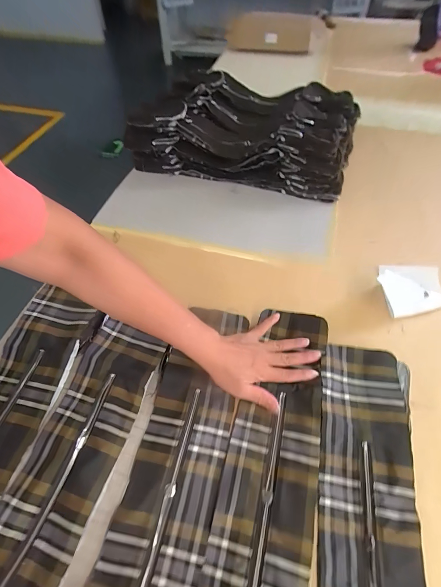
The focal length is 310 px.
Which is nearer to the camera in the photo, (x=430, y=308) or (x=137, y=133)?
(x=430, y=308)

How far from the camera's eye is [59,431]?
42.9cm

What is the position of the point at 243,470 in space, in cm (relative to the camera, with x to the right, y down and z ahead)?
(3.1, 23.3, 40.5)

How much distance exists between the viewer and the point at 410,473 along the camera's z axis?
0.39 metres

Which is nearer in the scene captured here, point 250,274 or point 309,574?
point 309,574

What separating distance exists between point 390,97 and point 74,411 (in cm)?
109.6

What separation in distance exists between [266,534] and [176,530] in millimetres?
107

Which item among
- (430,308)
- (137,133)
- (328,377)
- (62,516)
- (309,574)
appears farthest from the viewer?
(137,133)

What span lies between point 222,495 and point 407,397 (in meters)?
0.29

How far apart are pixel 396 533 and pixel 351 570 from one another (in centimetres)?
6.7

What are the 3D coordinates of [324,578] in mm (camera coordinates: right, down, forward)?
(117, 321, 346)

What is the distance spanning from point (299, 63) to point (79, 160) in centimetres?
138.9

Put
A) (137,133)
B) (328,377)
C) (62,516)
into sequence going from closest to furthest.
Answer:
(62,516) → (328,377) → (137,133)

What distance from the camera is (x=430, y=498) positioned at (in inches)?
15.03

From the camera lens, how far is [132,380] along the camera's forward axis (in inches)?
18.27

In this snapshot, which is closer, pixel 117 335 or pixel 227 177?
pixel 117 335

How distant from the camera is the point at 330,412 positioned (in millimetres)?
433

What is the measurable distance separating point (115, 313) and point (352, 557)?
0.40 m

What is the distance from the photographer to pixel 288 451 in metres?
0.41

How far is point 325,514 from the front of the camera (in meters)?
0.38

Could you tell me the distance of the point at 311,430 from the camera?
427 millimetres

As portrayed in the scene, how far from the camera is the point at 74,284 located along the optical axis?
356 mm

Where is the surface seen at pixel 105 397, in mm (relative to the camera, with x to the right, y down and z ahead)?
(-169, 154, 454)
